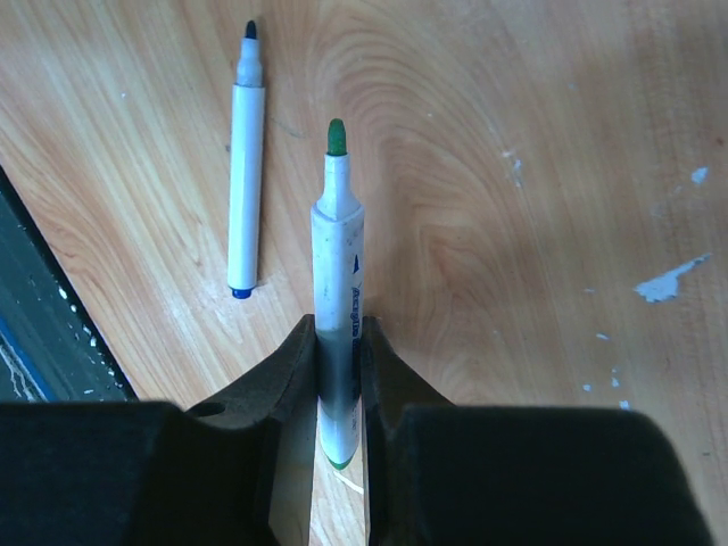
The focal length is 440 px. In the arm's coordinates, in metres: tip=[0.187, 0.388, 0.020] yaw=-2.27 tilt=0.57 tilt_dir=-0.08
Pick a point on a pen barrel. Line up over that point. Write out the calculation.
Pen barrel: pixel (248, 99)
Spot straight below the gripper: (347, 320)
Error right in the image ≈ -0.026 m
Error up in the image ≈ 0.072 m
Image right, in the arm's axes = (cos(yaw), sin(yaw)) = (cos(-2.27), sin(-2.27)) = (-0.644, -0.765)
Image up, in the arm's axes = (-sin(yaw), cos(yaw)) = (0.765, -0.644)
Move = error right * image right + error up * image up = -0.026 * (-0.644, -0.765) + 0.072 * (0.765, -0.644) = (0.072, -0.026) m
Target = tip + move = (0.187, 0.388) + (0.072, -0.026) = (0.259, 0.362) m
Length of the move = sqrt(0.072^2 + (-0.026)^2) = 0.077 m
Lined up to begin with (within 0.02 m)? 0.077 >= 0.02, so no
